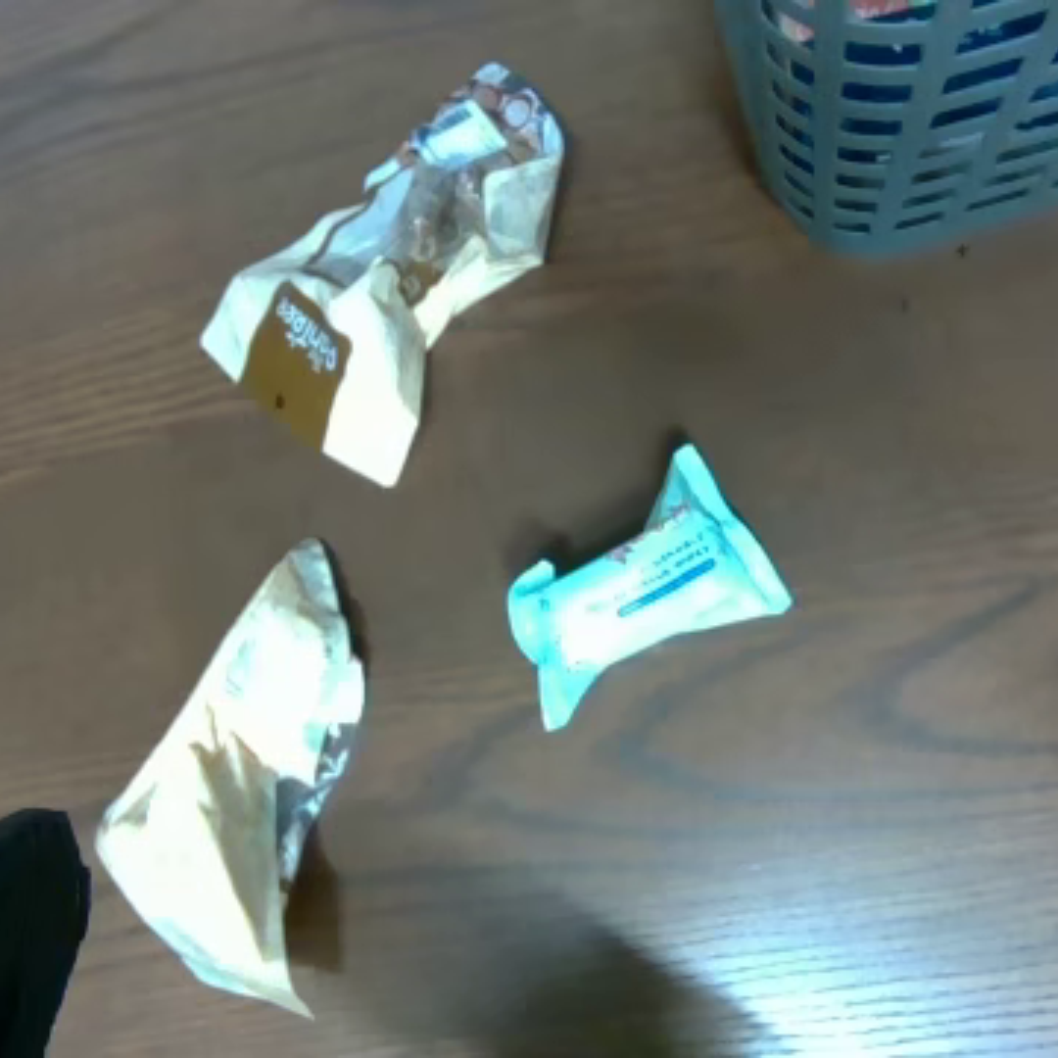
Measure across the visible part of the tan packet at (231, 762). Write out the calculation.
Real span: about 17.7 cm
Opposite edges: (195, 972), (262, 584)
Span in the image = sqrt((262 - 195)^2 + (972 - 584)^2) = 394 px
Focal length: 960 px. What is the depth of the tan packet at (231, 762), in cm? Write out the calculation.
Depth = focal length * real span / span in the image = 960 * 17.7 / 394 = 43.1 cm
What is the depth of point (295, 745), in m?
0.460
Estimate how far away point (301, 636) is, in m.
0.449
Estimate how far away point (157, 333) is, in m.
0.545
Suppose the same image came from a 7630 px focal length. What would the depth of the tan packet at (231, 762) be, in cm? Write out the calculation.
Depth = focal length * real span / span in the image = 7630 * 17.7 / 394 = 342.8 cm
